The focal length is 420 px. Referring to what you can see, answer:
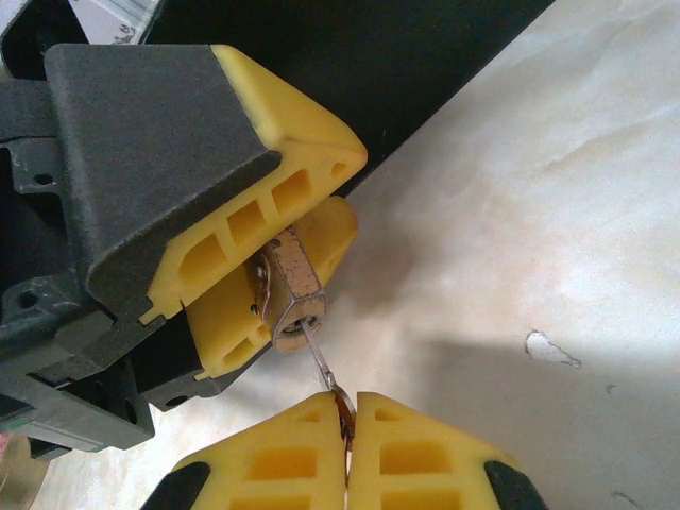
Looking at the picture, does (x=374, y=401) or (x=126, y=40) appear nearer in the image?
(x=374, y=401)

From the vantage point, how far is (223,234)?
7.9 cm

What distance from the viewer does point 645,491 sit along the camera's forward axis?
0.067 meters

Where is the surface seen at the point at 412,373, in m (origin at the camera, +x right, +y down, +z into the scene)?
(0.019, 0.030, 0.111)

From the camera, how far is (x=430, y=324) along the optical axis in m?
0.113

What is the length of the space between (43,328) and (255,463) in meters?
0.039

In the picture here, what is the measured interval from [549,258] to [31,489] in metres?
0.502

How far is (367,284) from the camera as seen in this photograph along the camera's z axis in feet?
0.454

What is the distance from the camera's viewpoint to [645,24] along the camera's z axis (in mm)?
95

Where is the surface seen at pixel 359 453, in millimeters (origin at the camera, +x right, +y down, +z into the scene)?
(3, 31, 66)

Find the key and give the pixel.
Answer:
[319, 356]

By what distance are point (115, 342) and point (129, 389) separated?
1.29 inches

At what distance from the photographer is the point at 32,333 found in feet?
0.200

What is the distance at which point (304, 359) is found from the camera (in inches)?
5.89

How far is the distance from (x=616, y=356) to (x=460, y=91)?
0.312ft

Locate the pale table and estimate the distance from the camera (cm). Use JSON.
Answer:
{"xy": [553, 213], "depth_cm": 9.7}

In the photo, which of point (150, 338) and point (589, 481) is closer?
point (589, 481)

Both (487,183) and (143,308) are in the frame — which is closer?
(143,308)

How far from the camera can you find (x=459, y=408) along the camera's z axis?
9.7cm

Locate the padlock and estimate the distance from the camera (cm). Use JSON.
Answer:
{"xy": [289, 289], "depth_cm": 9.1}
